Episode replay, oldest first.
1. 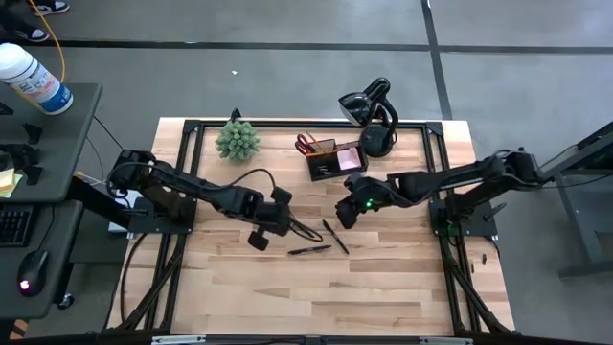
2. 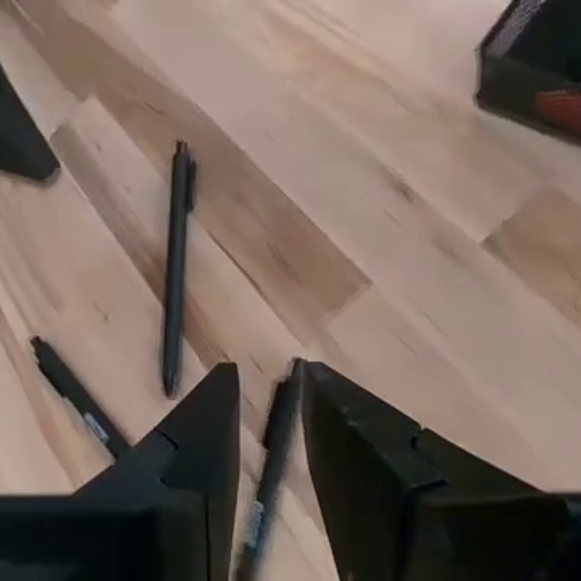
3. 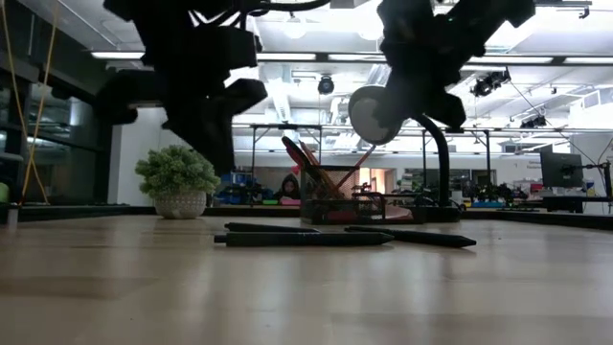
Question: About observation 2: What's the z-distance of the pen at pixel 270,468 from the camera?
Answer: 9.0 inches

